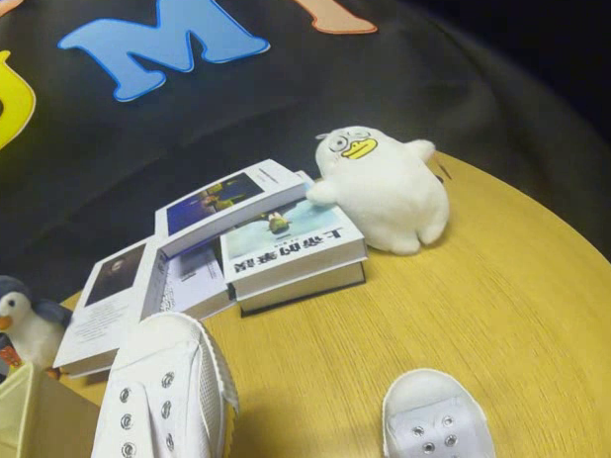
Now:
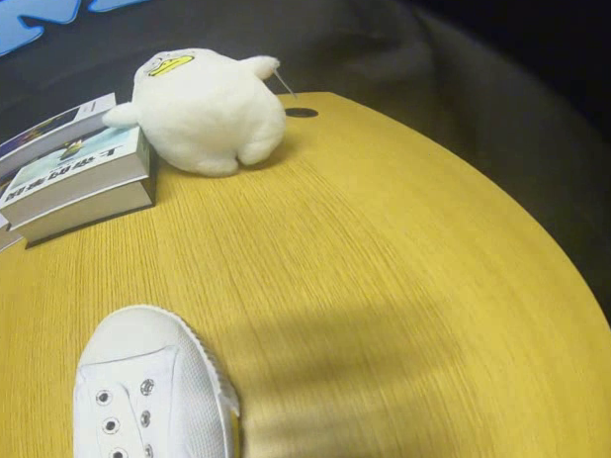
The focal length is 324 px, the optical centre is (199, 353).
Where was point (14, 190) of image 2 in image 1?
[237, 261]
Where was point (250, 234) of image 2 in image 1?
[455, 309]
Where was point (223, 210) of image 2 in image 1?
[427, 287]
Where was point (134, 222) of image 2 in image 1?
[354, 296]
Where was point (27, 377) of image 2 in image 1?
[295, 435]
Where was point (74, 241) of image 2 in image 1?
[303, 312]
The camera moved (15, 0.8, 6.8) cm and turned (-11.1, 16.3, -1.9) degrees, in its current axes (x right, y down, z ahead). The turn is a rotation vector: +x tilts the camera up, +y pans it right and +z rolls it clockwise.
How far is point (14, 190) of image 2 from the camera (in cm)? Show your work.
In image 1: (237, 261)
Lens distortion: too large to triangulate
Estimated depth: about 27.5 cm
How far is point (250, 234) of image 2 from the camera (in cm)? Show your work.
In image 1: (455, 309)
Lens distortion: too large to triangulate
Estimated depth: about 24.8 cm
